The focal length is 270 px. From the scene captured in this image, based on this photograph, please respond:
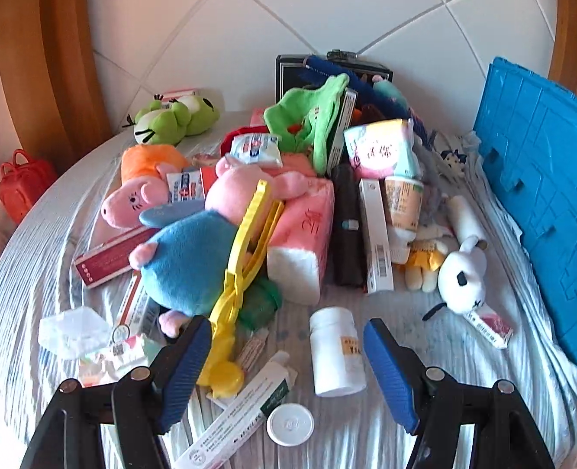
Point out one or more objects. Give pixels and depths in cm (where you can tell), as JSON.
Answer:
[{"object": "loose white lid", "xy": [290, 425], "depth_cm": 15.0}, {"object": "long green-and-white box", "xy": [239, 422], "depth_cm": 17.1}, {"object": "red bag", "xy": [20, 184]}, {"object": "tall blue crate", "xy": [559, 201]}, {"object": "white pill bottle", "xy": [336, 355], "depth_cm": 20.7}, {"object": "blue plush pig", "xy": [187, 257], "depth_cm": 21.4}]

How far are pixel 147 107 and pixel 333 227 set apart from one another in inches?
29.41

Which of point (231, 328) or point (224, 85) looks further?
point (224, 85)

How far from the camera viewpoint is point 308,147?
0.385 m

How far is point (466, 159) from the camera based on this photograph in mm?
558

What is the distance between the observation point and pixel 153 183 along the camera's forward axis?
0.333 m

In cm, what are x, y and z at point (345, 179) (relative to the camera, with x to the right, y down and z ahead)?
(6.9, -6.8, 31.4)

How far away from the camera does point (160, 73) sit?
2.038ft

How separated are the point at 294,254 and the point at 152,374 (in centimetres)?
17.0

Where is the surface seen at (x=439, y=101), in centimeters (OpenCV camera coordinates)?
(46.0, -41.4, 64.5)

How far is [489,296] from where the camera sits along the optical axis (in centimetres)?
28.2

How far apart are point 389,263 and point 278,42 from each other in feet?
2.104

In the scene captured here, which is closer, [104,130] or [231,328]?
[231,328]

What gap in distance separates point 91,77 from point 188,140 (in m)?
0.435

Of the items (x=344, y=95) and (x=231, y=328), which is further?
(x=344, y=95)

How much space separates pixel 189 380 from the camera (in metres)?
0.084

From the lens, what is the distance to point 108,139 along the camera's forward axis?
0.691 metres

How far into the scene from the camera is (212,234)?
0.231 m
